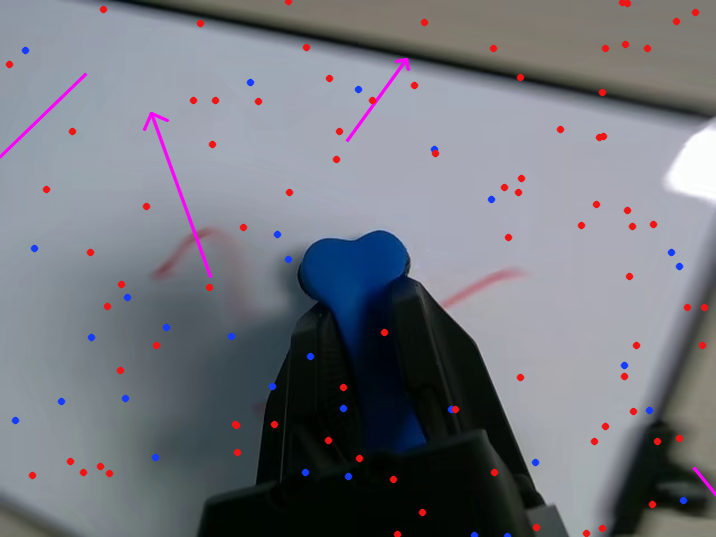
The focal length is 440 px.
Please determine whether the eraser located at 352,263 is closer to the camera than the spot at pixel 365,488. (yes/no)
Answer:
no
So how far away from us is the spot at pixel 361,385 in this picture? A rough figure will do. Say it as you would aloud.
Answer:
twelve centimetres
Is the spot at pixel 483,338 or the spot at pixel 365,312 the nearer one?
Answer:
the spot at pixel 365,312
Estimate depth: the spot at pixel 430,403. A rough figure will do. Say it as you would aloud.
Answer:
nine centimetres
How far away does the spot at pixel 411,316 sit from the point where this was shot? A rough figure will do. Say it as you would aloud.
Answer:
ten centimetres
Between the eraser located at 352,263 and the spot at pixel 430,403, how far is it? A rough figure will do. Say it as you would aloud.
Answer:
five centimetres
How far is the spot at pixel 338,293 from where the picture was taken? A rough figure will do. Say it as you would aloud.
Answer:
twelve centimetres
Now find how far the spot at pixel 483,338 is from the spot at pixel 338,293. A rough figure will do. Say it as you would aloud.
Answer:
seven centimetres
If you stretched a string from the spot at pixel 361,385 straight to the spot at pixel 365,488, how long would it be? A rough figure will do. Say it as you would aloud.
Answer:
five centimetres
